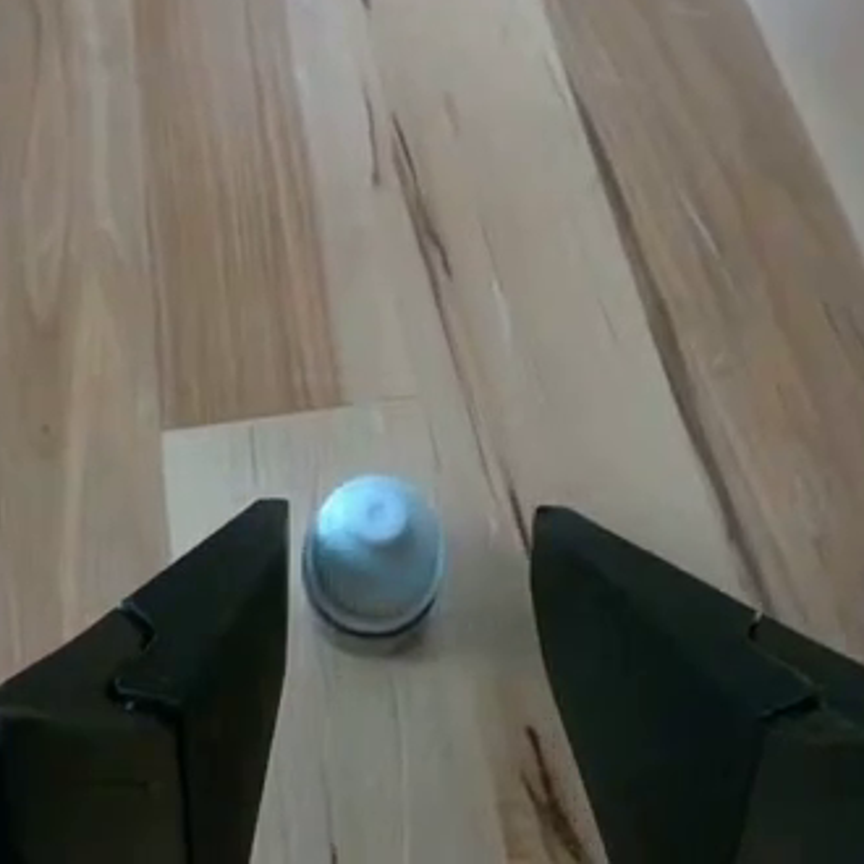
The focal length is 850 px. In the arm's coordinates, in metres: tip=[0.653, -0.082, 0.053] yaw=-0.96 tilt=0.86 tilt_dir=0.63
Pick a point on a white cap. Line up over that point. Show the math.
White cap: at (375, 558)
Going straight down, the gripper lands at: (427, 548)
Gap right in the picture ≈ -0.007 m
Gap up in the picture ≈ -0.001 m
Picture right, in the arm's axes = (cos(yaw), sin(yaw)) = (cos(-0.96), sin(-0.96)) = (0.574, -0.819)
Picture up, in the arm's axes = (-sin(yaw), cos(yaw)) = (0.819, 0.574)
Move = gap right × picture right + gap up × picture up = -0.007 × (0.574, -0.819) + (-0.001) × (0.819, 0.574) = (-0.005, 0.005) m
Goal = tip + move = (0.653, -0.082) + (-0.005, 0.005) = (0.648, -0.077) m
Distance to move = √((-0.005)² + 0.005²) = 0.007 m
Lined up before moving (within 0.02 m)? 0.007 < 0.02, so yes
